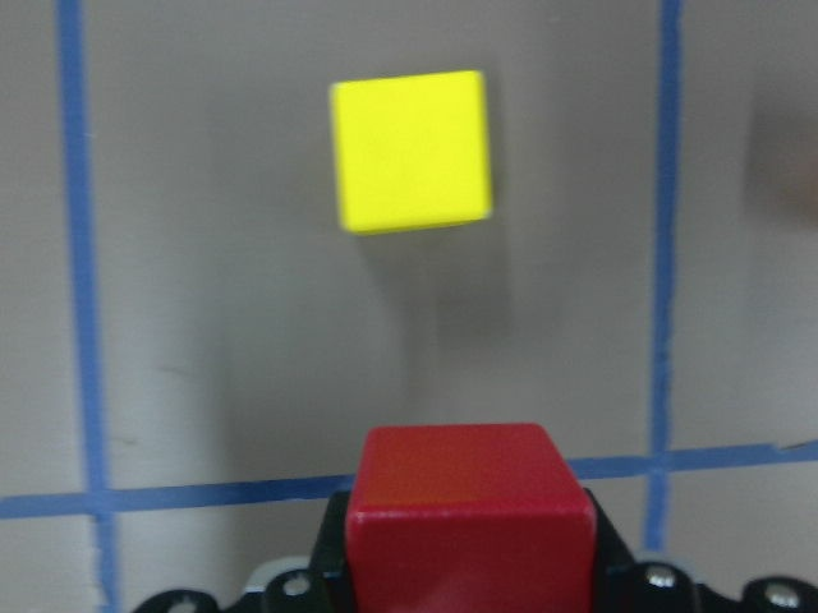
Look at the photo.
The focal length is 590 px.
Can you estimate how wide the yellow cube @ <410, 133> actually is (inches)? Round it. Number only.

2

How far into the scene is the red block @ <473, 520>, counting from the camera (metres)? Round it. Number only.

0.11

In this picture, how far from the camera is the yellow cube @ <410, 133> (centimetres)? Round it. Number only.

20

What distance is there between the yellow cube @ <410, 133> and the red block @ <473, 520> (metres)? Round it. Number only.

0.13

